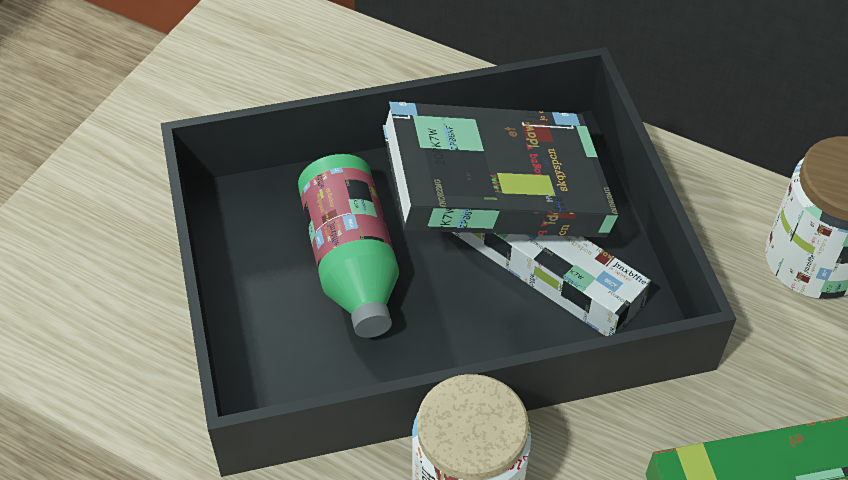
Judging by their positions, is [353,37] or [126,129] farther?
[353,37]

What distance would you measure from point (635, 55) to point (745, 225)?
0.414 m

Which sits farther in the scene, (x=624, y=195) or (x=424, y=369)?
(x=624, y=195)

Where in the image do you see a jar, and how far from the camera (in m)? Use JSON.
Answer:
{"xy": [471, 432], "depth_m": 0.808}

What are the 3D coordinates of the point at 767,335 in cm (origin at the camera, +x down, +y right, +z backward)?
(7.8, 28.2, -98.9)

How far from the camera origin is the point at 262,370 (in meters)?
0.961

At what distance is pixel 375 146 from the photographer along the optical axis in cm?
110.1

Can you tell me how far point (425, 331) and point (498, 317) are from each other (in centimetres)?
6.2

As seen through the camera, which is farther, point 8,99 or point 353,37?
point 8,99

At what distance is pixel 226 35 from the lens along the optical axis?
1195 millimetres

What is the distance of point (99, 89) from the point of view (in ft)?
6.740

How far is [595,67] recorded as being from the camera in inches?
42.85

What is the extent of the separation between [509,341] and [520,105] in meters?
0.242

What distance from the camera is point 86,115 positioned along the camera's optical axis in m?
2.018

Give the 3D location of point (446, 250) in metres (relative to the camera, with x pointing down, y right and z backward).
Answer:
(0.009, 0.019, -1.034)

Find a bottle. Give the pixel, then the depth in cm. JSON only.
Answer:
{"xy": [350, 239], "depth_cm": 96.1}

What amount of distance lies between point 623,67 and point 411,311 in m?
0.574

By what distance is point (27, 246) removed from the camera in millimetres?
1037

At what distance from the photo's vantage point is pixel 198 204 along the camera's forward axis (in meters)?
1.062
